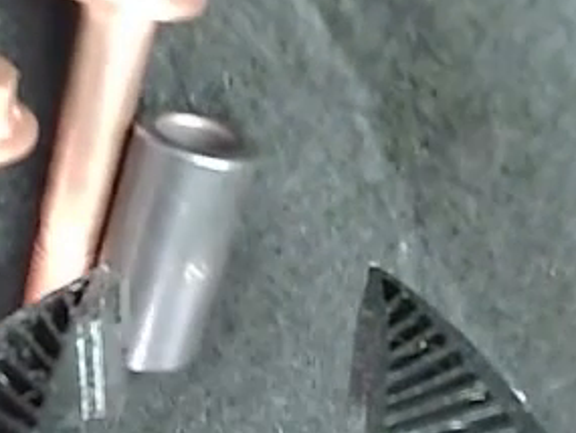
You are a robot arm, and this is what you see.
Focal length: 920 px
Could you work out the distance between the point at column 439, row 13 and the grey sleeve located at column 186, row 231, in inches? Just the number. 2.0
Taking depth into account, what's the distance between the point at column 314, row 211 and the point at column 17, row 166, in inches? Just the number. 2.0
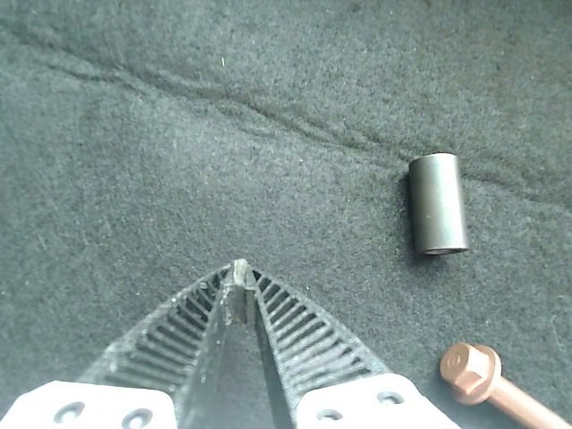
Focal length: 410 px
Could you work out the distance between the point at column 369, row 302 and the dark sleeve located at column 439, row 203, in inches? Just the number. 1.6
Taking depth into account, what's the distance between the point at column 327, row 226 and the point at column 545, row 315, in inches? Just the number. 3.4
